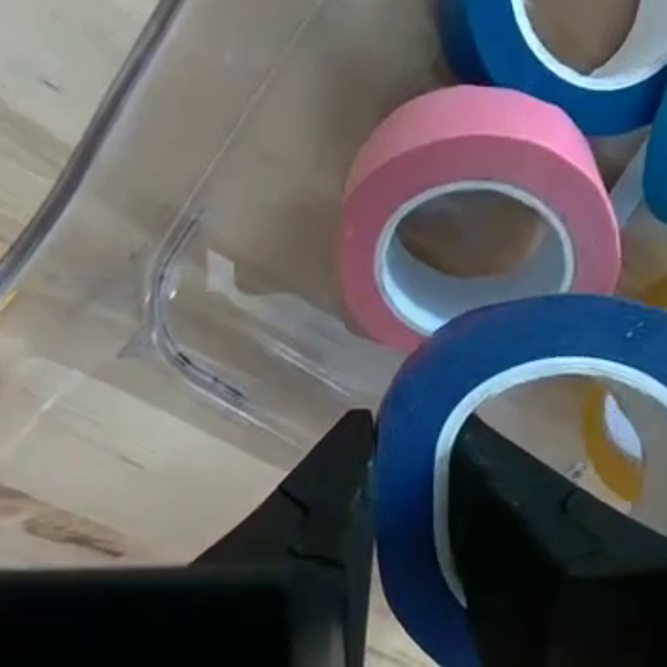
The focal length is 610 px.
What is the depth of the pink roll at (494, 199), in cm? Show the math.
Physical size ~ 5.3 cm
Edge pixels: (339, 244), (596, 170)
Size in the image = sqrt((596 - 339)**2 + (244 - 170)**2) = 267 px
Distance = focal length * physical size / size in the image = 610 * 5.3 / 267 = 12.1 cm
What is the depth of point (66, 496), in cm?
18.0
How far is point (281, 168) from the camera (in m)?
0.155
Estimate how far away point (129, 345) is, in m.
0.167
